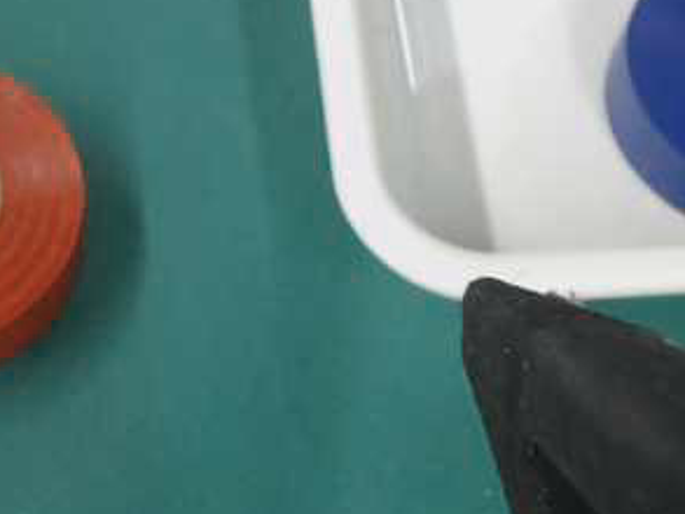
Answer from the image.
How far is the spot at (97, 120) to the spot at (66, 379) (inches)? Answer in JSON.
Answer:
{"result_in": 2.6}
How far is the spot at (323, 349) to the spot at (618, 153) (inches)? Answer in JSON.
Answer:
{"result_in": 3.5}
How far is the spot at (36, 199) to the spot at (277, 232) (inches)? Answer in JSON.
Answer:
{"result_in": 2.2}
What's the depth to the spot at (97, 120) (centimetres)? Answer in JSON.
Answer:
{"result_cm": 35.9}
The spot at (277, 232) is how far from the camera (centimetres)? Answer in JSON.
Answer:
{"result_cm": 35.1}
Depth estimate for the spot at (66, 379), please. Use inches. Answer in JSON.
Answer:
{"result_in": 12.9}
